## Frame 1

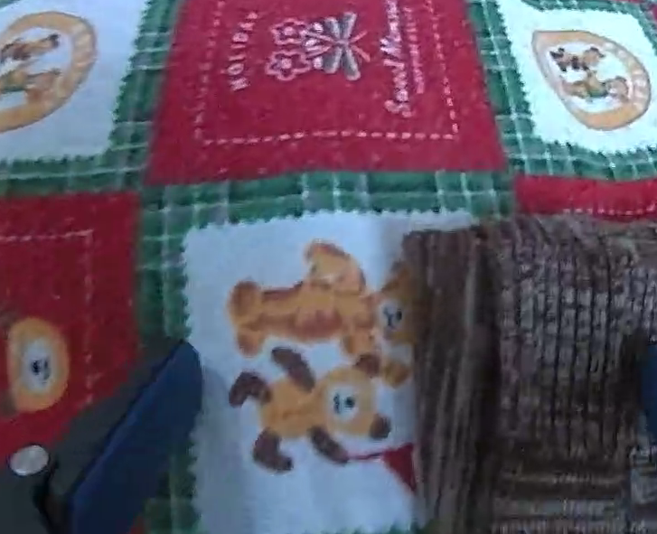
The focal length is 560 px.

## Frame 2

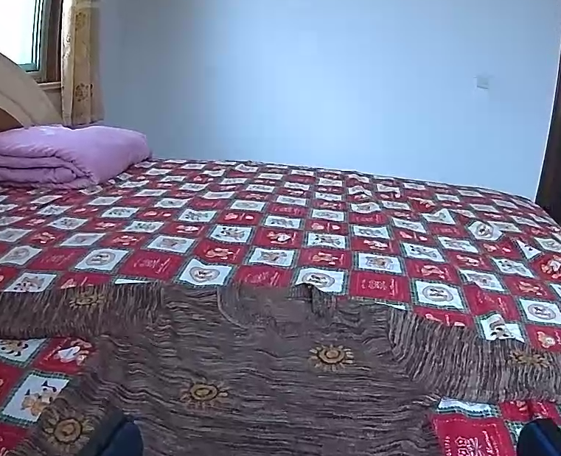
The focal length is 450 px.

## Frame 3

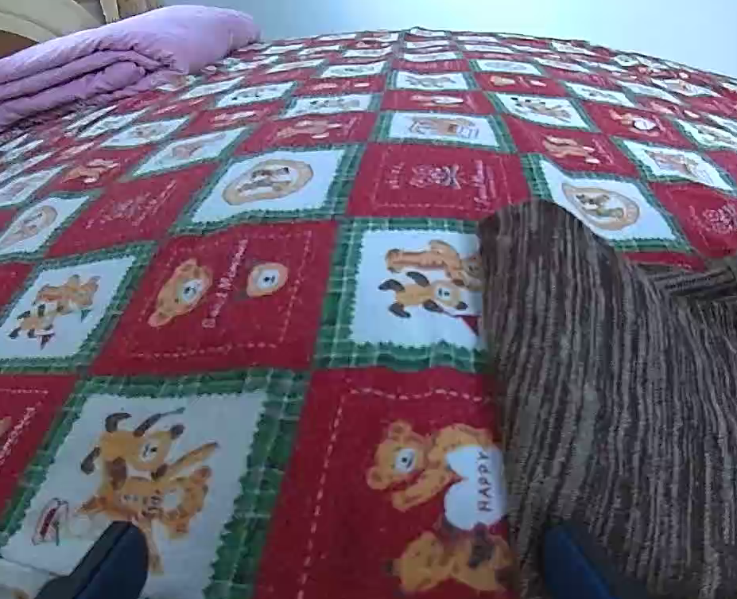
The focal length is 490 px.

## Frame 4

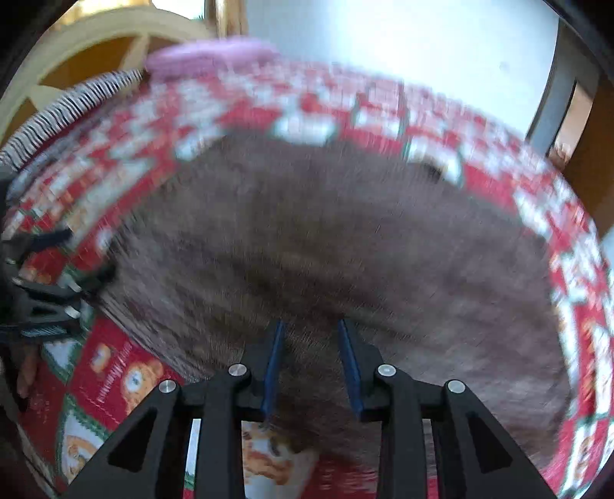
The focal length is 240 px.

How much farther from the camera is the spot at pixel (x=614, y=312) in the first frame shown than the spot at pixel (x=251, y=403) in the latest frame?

40 mm

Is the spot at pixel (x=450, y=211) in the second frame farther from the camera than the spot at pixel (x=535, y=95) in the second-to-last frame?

yes

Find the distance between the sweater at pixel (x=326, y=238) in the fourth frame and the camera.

about 166 mm

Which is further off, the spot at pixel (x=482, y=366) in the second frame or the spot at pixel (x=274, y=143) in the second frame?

the spot at pixel (x=274, y=143) in the second frame

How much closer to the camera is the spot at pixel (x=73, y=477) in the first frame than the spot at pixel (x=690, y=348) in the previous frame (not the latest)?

74 mm

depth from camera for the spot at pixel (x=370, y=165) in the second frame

about 2428 mm

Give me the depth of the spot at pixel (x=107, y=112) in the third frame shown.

about 591 mm

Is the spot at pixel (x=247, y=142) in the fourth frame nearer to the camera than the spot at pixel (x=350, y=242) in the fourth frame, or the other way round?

the spot at pixel (x=350, y=242) in the fourth frame

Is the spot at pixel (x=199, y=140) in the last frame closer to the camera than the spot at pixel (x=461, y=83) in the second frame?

yes

